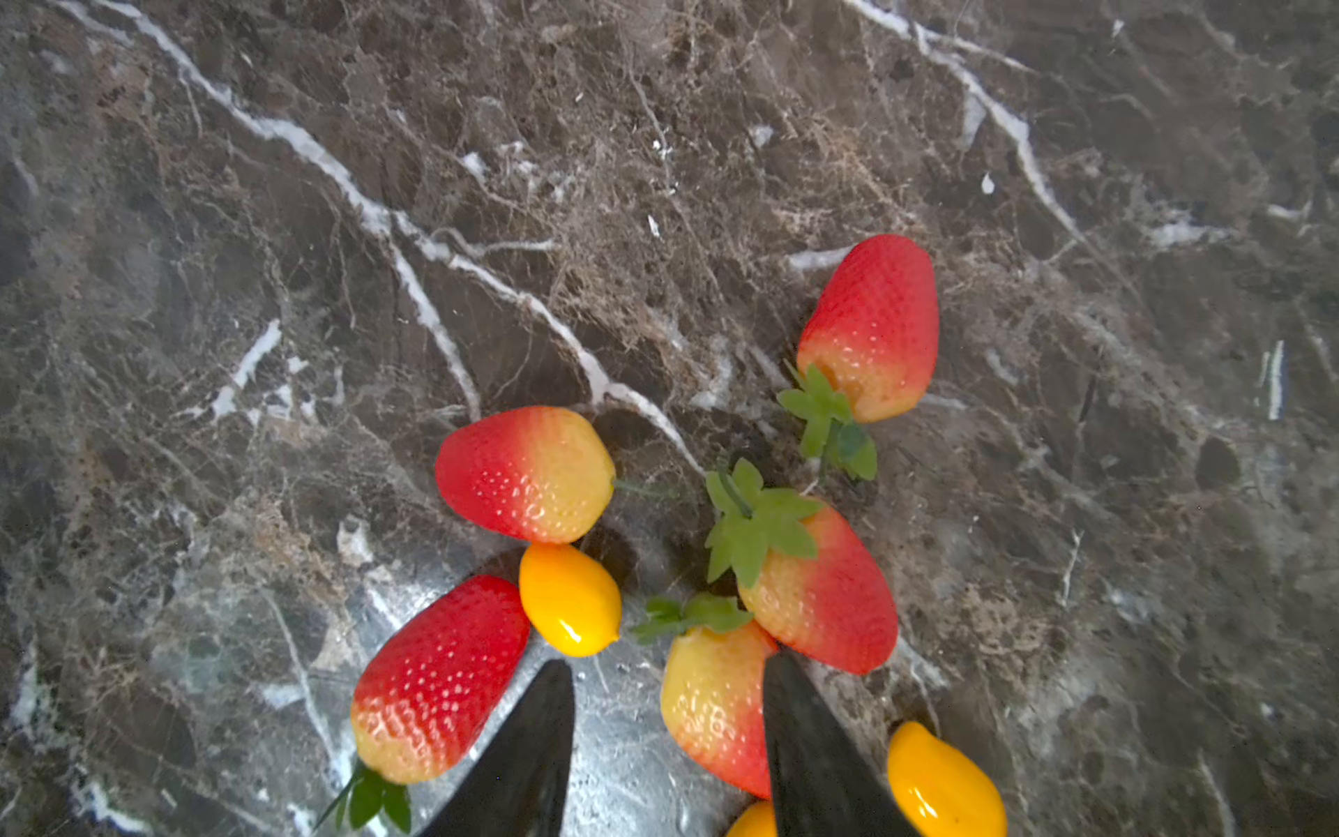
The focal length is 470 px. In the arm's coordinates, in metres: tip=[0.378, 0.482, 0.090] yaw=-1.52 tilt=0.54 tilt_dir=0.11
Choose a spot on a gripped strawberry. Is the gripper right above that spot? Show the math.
Gripped strawberry: at (820, 602)
Going straight down, the gripper lands at: (671, 582)
Offset right in the picture ≈ 0.043 m
Offset up in the picture ≈ 0.002 m
Picture right, in the arm's axes = (cos(yaw), sin(yaw)) = (cos(-1.52), sin(-1.52)) = (0.051, -0.999)
Picture up, in the arm's axes = (-sin(yaw), cos(yaw)) = (0.999, 0.051)
Move = offset right * picture right + offset up * picture up = 0.043 * (0.051, -0.999) + 0.002 * (0.999, 0.051) = (0.004, -0.043) m
New position = tip + move = (0.378, 0.482) + (0.004, -0.043) = (0.382, 0.439) m
Distance to move = sqrt(0.004^2 + (-0.043)^2) = 0.043 m
Lined up (within 0.02 m)? 0.043 >= 0.02, so no
